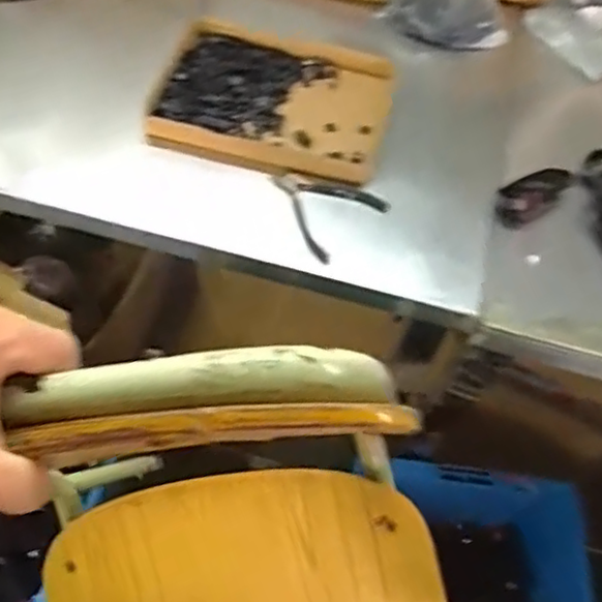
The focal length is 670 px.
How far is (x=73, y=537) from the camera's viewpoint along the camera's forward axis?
0.631 m

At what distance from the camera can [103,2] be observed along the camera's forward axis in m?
1.066

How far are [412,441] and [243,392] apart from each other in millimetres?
994

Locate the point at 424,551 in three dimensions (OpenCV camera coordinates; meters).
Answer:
(0.108, 0.221, 0.604)

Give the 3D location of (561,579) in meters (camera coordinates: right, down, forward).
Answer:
(0.480, 0.516, 1.285)

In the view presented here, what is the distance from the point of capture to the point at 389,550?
1.996ft

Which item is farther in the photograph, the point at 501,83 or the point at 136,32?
the point at 501,83

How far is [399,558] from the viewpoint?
60.8 cm

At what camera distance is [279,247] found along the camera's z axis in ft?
2.794

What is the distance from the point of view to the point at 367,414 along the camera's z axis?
9.89 inches

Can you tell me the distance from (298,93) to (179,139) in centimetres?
19.1

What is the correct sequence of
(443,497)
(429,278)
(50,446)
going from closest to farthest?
(50,446)
(429,278)
(443,497)

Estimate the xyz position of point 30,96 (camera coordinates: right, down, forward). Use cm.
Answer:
(-40.8, -30.8, 98.9)

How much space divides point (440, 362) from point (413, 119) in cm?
33.8

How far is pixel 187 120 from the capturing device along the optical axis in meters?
0.902

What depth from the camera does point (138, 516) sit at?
629mm

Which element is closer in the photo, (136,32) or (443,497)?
(136,32)

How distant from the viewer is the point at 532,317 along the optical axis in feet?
2.636

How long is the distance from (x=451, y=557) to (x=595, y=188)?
31.57 inches

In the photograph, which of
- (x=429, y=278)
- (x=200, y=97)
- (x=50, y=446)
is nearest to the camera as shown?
(x=50, y=446)

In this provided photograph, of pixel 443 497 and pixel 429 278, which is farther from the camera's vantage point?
pixel 443 497

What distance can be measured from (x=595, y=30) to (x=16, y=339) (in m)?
1.061

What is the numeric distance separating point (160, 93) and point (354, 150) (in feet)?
0.914
